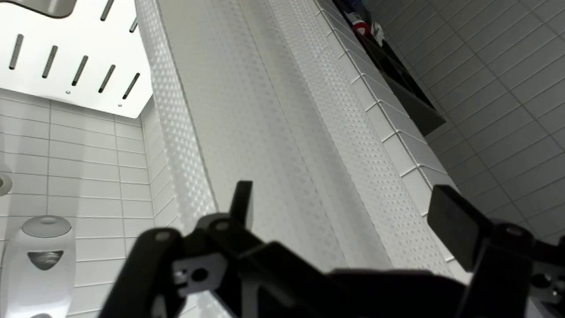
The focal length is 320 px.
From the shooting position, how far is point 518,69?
1.284 metres

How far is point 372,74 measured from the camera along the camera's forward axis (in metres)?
0.704

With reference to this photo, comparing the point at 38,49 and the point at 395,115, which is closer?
the point at 395,115

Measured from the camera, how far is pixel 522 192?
1.221 meters

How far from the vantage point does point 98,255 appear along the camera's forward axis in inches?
42.32

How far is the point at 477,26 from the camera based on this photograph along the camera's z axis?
1412 millimetres

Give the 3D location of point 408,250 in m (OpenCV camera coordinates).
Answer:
(0.128, 0.094, 0.332)

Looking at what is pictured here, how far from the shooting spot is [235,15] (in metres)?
0.313

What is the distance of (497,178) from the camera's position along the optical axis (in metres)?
1.286

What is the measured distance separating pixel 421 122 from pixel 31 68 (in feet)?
4.738

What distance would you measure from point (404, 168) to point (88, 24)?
42.09 inches

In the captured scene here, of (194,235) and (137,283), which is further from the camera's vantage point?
(194,235)

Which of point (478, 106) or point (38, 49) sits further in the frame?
point (478, 106)

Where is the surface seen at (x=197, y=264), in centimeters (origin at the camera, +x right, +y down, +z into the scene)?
(-2.9, 3.6, 11.0)

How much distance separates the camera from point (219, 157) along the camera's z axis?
0.770ft

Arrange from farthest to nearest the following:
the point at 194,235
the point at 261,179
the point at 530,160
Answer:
the point at 530,160 > the point at 261,179 > the point at 194,235

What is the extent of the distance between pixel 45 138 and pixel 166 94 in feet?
3.882

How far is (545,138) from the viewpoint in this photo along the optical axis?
1.194 meters

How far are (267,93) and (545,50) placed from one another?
1438mm

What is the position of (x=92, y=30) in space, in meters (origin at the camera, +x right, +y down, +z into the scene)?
(-0.630, -0.425, 1.072)

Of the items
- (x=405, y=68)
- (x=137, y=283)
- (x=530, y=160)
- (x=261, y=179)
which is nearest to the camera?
(x=137, y=283)

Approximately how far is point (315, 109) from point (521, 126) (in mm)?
1298

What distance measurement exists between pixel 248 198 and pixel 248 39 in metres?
0.206
